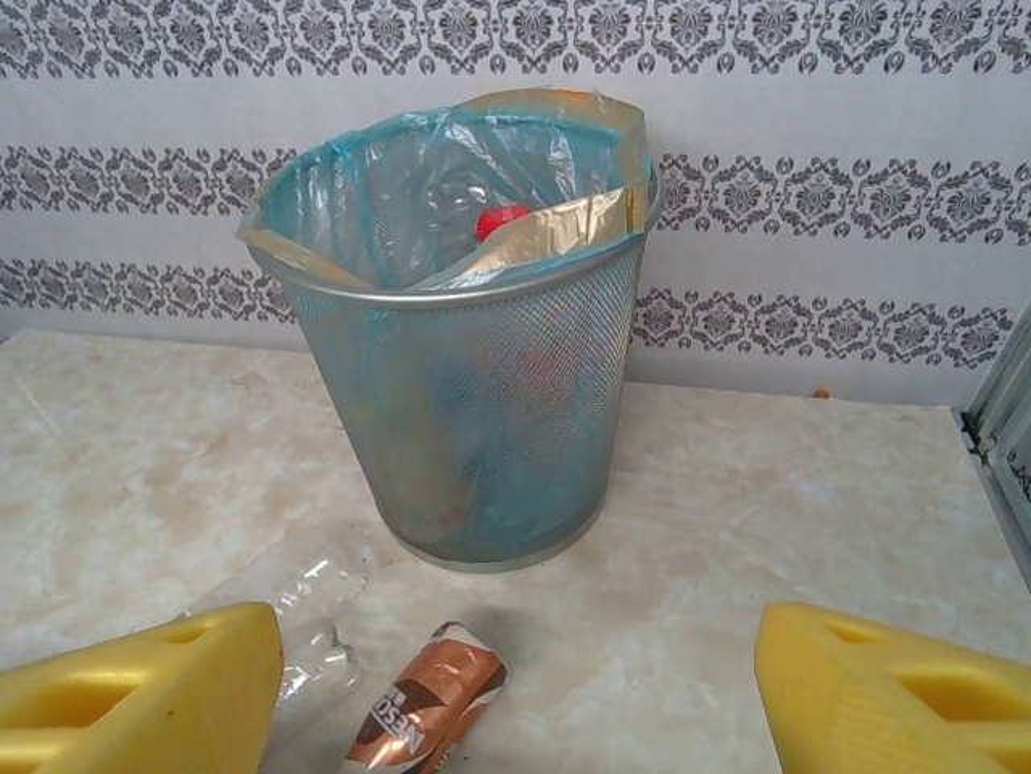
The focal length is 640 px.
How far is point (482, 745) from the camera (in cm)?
41.6
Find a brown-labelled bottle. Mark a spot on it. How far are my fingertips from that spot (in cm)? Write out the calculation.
Where the fingertips would meet: at (520, 633), depth ≈ 9.3 cm
Brown-labelled bottle: at (422, 711), depth ≈ 37.8 cm
Ahead = object depth - fingertip depth = 37.8 - 9.3 = 28.5 cm
Right of the fingertips ≈ -5.6 cm
Down from the fingertips ≈ 15.6 cm
Straight-line distance = √(ahead² + right² + down²) = √(28.5² + (-5.6)² + 15.6²) = 33.0 cm
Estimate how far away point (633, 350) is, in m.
0.67
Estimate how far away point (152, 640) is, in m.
0.08
